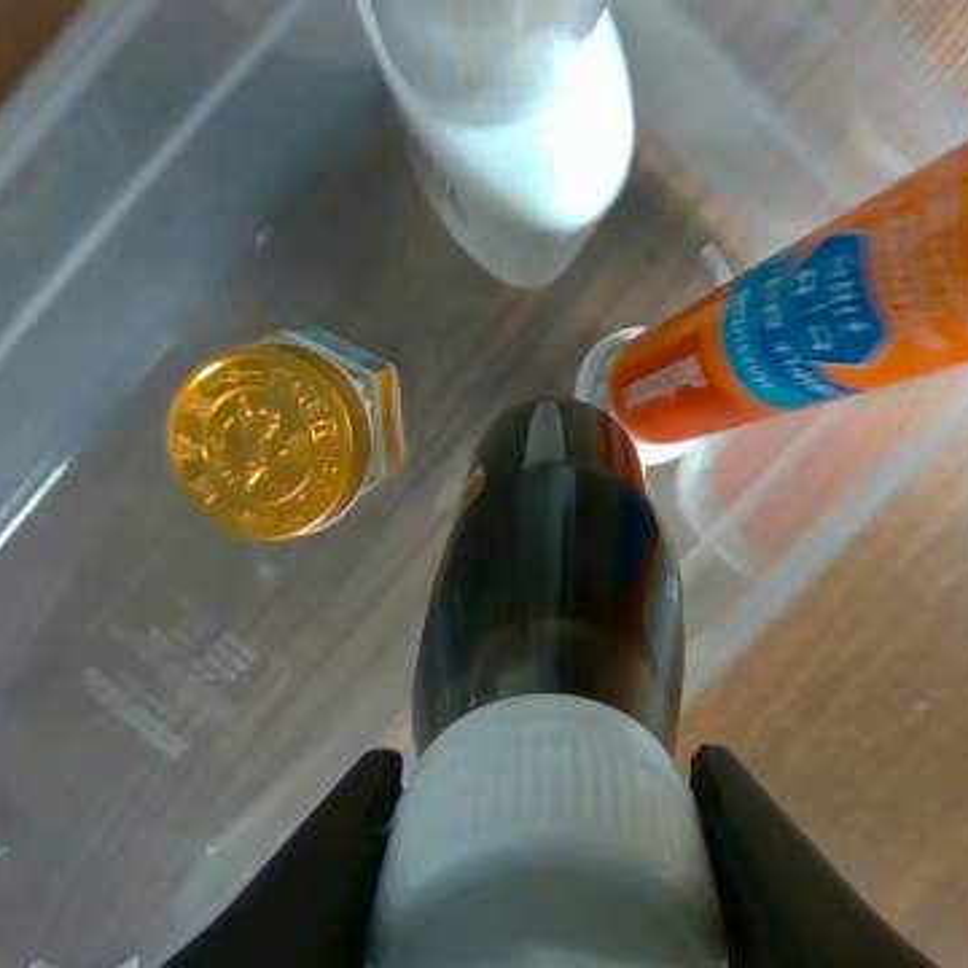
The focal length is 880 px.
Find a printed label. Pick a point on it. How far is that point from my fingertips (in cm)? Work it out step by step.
Where the fingertips would meet: at (547, 796), depth ≈ 9.5 cm
Printed label: at (808, 326), depth ≈ 12.8 cm
Forward = object depth - fingertip depth = 12.8 - 9.5 = 3.3 cm
Right of the fingertips ≈ 3.8 cm
Down from the fingertips ≈ -5.7 cm
Total distance = √(forward² + right² + down²) = √(3.3² + 3.8² + (-5.7)²) = 7.6 cm
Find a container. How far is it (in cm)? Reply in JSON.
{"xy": [44, 689], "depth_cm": 23.9}
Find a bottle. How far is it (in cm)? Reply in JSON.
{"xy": [504, 68], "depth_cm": 11.0}
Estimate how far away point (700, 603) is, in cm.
24.2
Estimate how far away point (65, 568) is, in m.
0.23
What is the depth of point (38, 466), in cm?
22.9
